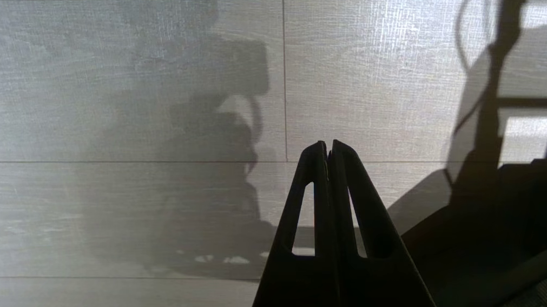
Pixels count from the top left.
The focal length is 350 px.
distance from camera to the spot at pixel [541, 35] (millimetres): 379
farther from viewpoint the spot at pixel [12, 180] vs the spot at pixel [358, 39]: spot at pixel [12, 180]
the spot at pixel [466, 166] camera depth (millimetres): 444
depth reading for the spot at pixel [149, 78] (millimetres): 438
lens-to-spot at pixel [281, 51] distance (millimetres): 413
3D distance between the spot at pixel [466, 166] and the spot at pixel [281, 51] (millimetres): 280
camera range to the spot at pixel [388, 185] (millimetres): 463
